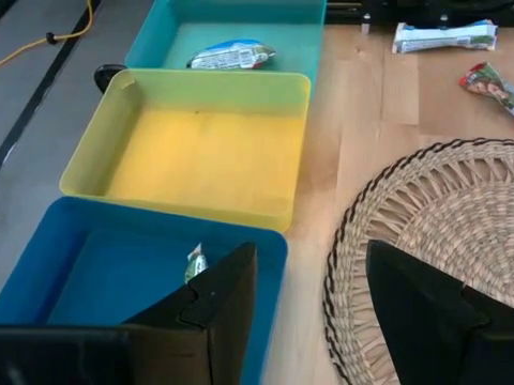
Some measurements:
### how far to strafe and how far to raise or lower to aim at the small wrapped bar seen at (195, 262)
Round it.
9 cm left; 13 cm down

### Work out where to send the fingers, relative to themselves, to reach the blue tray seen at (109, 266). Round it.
19 cm left; 15 cm down; 24 cm forward

